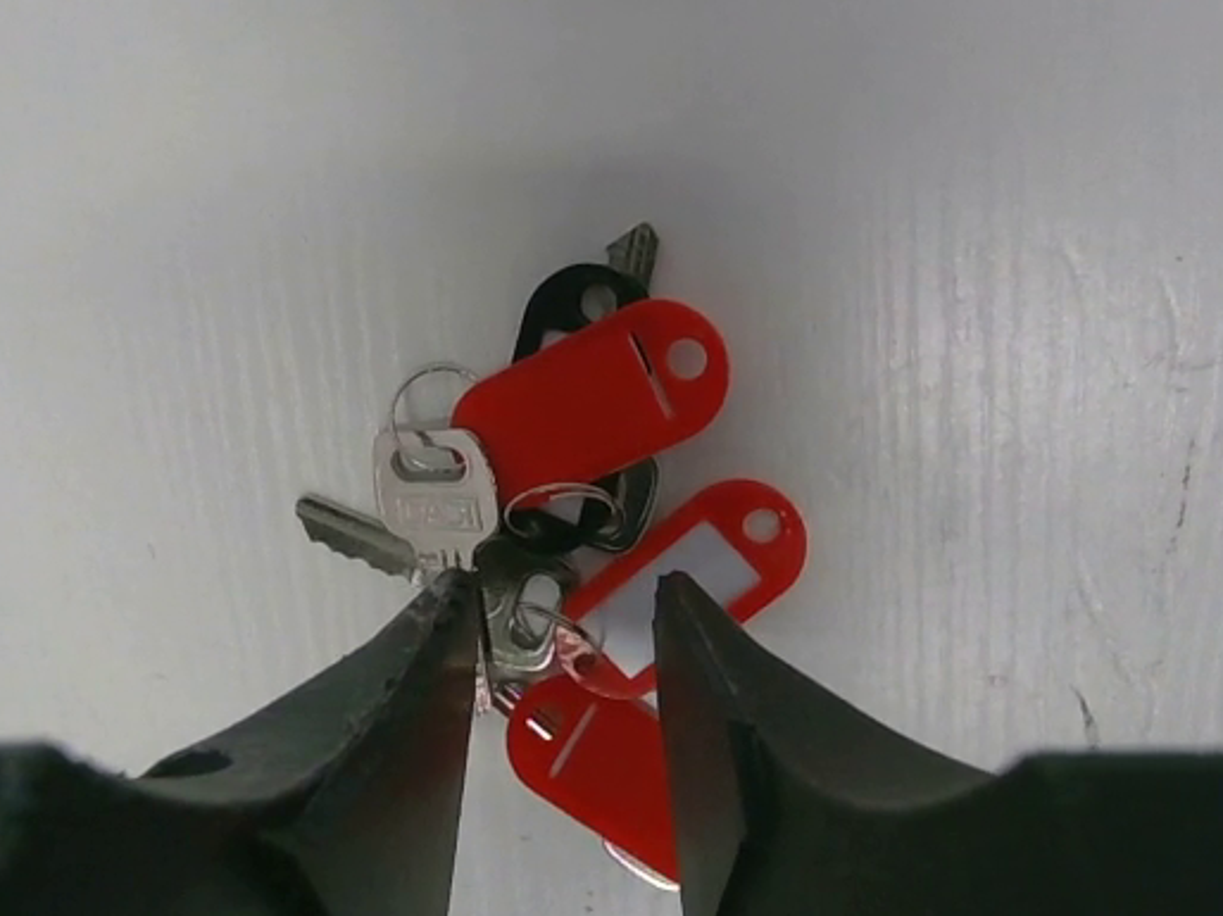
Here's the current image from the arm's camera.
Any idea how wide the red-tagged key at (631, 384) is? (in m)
I'd estimate 0.022 metres.
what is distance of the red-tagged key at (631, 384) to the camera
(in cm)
Close to 14.3 centimetres.
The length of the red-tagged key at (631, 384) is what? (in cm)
around 4.2 centimetres
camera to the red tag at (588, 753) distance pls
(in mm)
Roughly 165 millimetres from the viewpoint.
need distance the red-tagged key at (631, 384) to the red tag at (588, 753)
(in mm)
Just about 67 millimetres.
